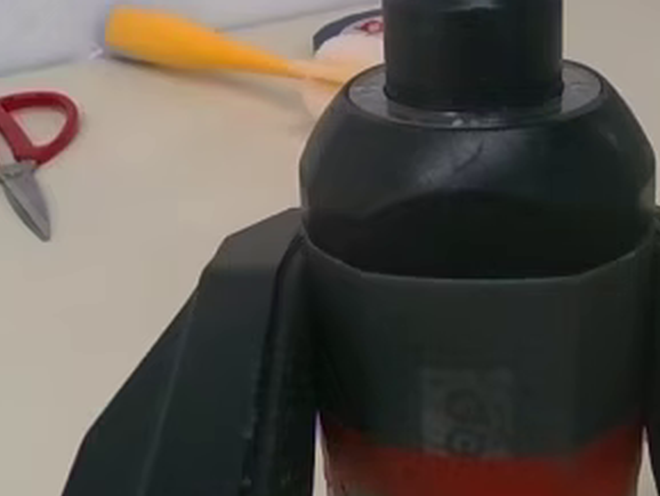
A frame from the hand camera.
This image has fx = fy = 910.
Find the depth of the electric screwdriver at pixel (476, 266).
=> Roughly 76 millimetres.
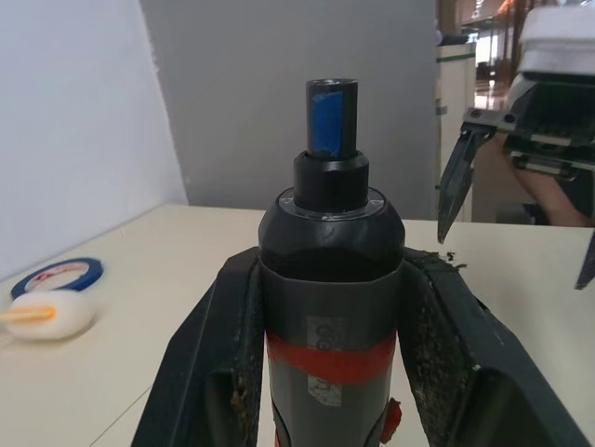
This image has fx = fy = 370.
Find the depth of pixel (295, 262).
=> Roughly 74 millimetres.
